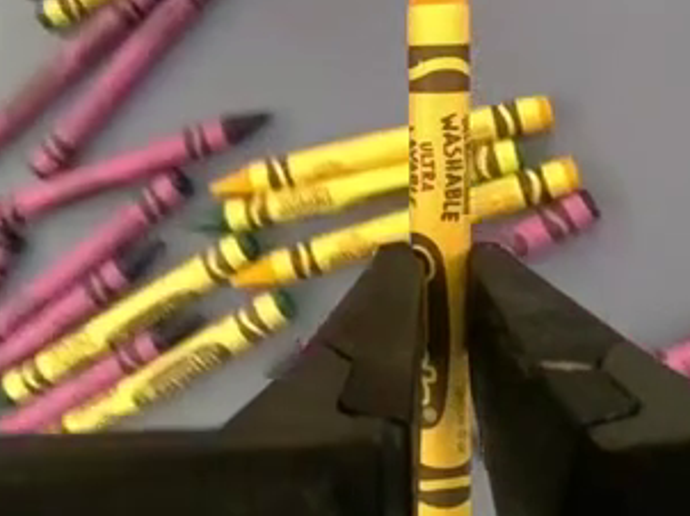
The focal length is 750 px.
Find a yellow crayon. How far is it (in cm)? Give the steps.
Position in the image: (206, 270)
Edges: (3, 391), (254, 242)
Size in the image = √((254 − 3)² + (391 − 242)²) = 292 px
Actual size ≈ 8.1 cm
Distance = focal length × actual size ÷ size in the image = 750 × 8.1 ÷ 292 = 20.8 cm
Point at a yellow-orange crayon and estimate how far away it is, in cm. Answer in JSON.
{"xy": [517, 119], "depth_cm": 18.5}
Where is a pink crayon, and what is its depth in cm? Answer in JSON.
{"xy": [3, 213], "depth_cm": 21.3}
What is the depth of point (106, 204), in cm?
21.3
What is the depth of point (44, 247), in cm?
21.5
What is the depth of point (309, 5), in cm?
21.1
